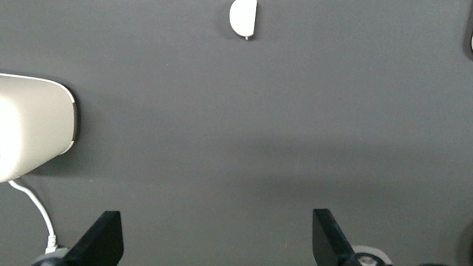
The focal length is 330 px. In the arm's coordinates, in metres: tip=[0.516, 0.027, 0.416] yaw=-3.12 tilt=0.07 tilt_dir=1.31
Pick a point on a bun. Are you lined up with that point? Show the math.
Bun: at (244, 17)
Going straight down, the gripper lands at: (237, 106)
Gap right in the image ≈ 0.014 m
Gap up in the image ≈ 0.151 m
Image right, in the arm's axes = (cos(yaw), sin(yaw)) = (cos(-3.12), sin(-3.12)) = (-1.000, -0.022)
Image up, in the arm's axes = (-sin(yaw), cos(yaw)) = (0.022, -1.000)
Move = gap right × image right + gap up × image up = 0.014 × (-1.000, -0.022) + 0.151 × (0.022, -1.000) = (-0.011, -0.151) m
New position = tip + move = (0.516, 0.027) + (-0.011, -0.151) = (0.505, -0.124) m
Distance to move = √((-0.011)² + (-0.151)²) = 0.151 m
Lined up (within 0.02 m)? 0.151 ≥ 0.02, so no
